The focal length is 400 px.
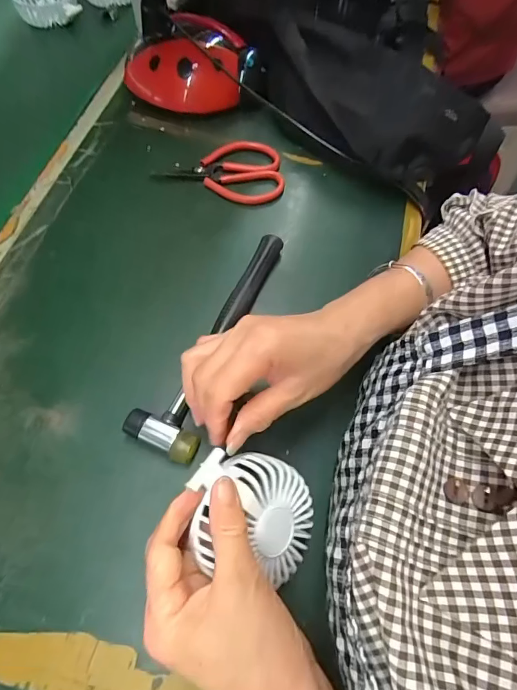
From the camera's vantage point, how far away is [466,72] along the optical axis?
744 millimetres

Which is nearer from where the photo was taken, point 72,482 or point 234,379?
point 234,379

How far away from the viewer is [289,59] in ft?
1.469

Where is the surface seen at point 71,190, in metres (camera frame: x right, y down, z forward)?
(-0.205, -0.170, 0.435)

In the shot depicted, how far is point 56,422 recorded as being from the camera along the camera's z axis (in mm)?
336

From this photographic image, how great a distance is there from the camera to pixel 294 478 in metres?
0.284

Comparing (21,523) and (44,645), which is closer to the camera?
(44,645)

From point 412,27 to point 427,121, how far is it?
0.186 metres

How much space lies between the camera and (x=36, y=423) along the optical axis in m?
0.330

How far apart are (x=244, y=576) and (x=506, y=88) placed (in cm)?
100.2

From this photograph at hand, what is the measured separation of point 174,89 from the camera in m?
0.492

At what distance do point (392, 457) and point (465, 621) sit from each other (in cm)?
7.6

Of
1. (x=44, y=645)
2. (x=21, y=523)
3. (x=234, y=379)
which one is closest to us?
(x=234, y=379)

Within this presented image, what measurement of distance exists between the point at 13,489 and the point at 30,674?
0.401 ft

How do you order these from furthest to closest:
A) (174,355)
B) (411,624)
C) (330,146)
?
1. (330,146)
2. (174,355)
3. (411,624)

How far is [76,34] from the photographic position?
62.0 cm

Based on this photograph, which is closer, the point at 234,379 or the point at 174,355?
the point at 234,379

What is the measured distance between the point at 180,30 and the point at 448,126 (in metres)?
0.338

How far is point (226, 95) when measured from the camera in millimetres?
484

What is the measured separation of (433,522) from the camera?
7.98 inches

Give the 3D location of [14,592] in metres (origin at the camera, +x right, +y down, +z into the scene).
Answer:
(-0.173, 0.176, 0.284)

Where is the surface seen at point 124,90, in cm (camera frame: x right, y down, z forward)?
(-17.1, -32.4, 50.3)

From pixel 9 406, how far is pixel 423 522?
327mm
